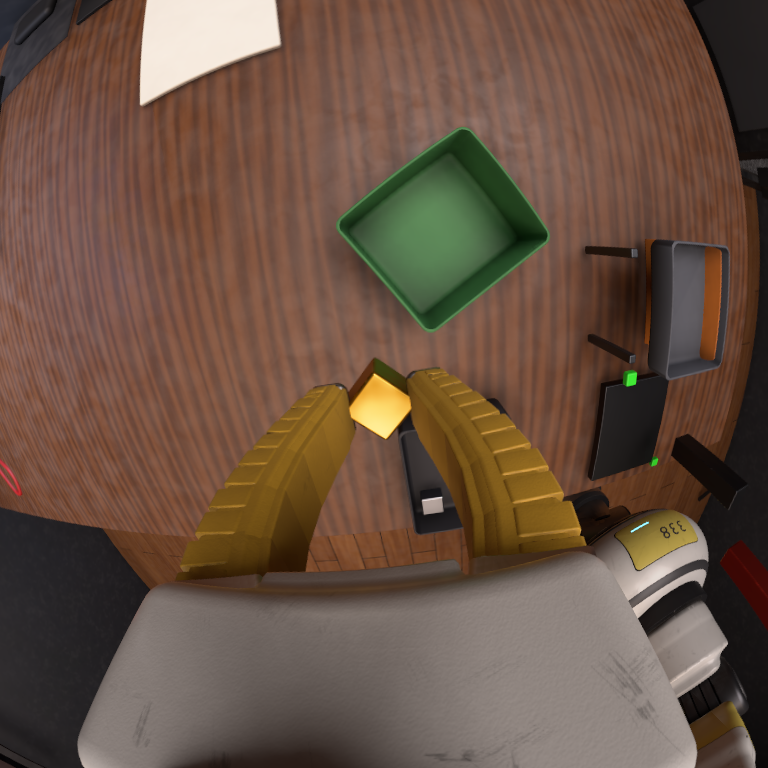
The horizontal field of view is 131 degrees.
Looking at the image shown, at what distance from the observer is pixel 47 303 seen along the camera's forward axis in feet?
1.128

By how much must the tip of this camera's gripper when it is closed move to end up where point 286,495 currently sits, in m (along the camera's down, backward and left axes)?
(0.022, 0.076, 0.027)

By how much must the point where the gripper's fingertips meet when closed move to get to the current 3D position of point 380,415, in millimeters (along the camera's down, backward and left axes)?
(5, 2, 0)

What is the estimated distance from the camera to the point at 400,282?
35.1cm

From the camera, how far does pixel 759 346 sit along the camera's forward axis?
1.090m

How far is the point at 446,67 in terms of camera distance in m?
0.255

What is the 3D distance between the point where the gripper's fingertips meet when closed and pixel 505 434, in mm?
82

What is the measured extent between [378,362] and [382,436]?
38 mm

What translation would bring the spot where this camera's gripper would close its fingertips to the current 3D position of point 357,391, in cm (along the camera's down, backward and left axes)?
(-0.7, 0.5, 1.1)

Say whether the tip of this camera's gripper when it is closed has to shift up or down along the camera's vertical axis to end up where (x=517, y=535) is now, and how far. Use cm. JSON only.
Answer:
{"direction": "down", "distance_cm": 2.0}

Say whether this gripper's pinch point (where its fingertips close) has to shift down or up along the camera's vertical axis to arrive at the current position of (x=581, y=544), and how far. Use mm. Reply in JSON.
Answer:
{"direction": "down", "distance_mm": 21}

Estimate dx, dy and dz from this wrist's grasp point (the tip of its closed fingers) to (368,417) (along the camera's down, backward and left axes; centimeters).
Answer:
(0.6, 0.2, 0.6)

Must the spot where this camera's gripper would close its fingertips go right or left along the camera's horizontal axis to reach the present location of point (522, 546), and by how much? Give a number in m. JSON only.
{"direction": "right", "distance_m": 0.029}

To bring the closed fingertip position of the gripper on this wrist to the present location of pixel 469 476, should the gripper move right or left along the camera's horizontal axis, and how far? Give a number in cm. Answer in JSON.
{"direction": "right", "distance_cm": 2.5}

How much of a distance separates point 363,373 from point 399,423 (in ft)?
0.108

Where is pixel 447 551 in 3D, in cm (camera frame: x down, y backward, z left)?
(87.0, -158.1, -33.0)

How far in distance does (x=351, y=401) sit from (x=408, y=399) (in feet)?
0.091

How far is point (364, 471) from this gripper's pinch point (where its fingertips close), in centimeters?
29.8

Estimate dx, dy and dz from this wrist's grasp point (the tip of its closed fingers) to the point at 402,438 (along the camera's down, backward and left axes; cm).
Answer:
(5.7, -24.9, -2.5)

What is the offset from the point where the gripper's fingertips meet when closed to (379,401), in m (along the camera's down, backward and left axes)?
(-0.002, 0.005, 0.000)
